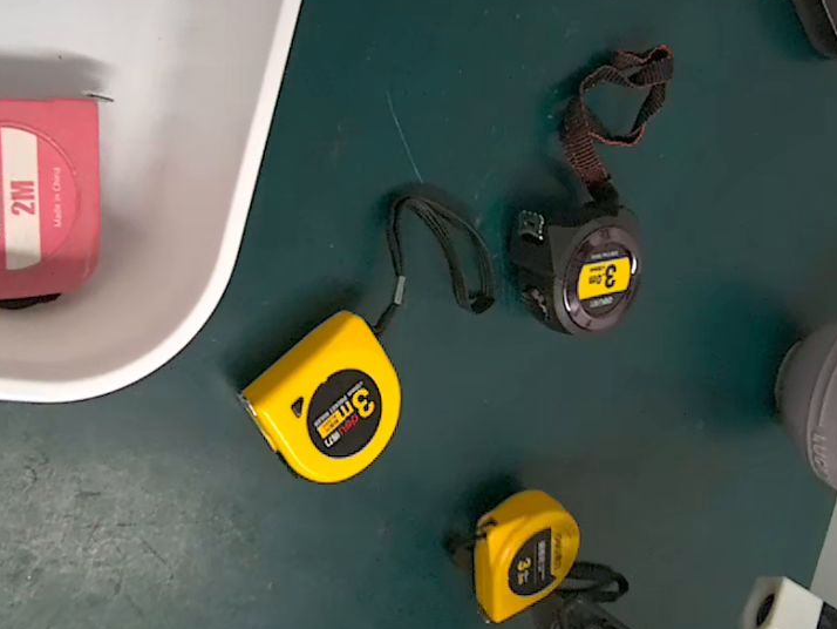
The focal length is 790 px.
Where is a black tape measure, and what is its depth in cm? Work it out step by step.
Position in the image: (573, 251)
Edge pixels: (566, 332), (603, 64)
Size in the image = sqrt((603 - 566)^2 + (332 - 64)^2) = 271 px
True size ≈ 12.5 cm
Depth = focal length * true size / size in the image = 790 * 12.5 / 271 = 36.4 cm
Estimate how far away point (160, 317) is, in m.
0.234
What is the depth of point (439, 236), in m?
0.346
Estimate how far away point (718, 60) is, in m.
0.433
